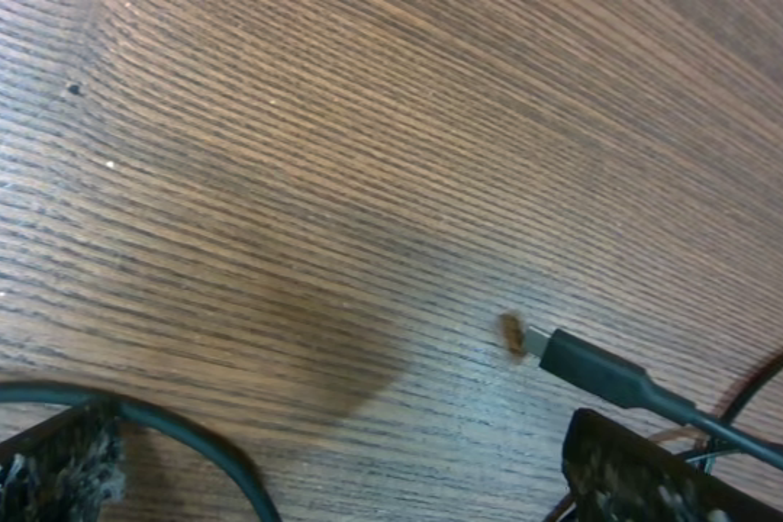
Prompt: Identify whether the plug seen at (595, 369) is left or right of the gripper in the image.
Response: right

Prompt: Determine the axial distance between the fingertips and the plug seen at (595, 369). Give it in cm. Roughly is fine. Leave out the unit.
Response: 2

